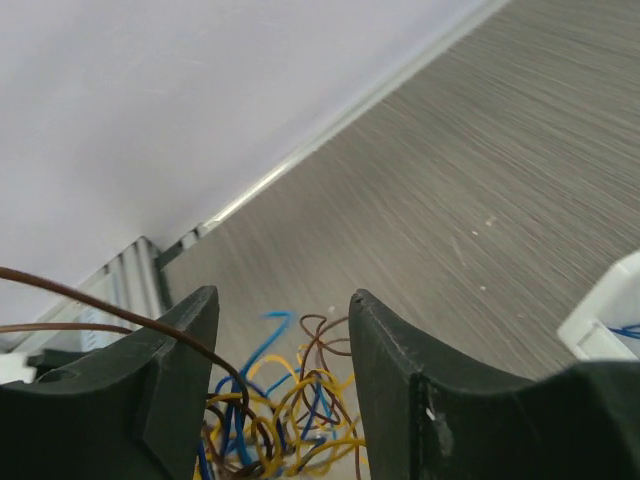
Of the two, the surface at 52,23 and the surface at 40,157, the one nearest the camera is the surface at 52,23.
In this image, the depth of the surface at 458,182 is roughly 43.9 cm.
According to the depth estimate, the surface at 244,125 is 61.2 cm from the camera.
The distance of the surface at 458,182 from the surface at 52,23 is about 45.7 cm.
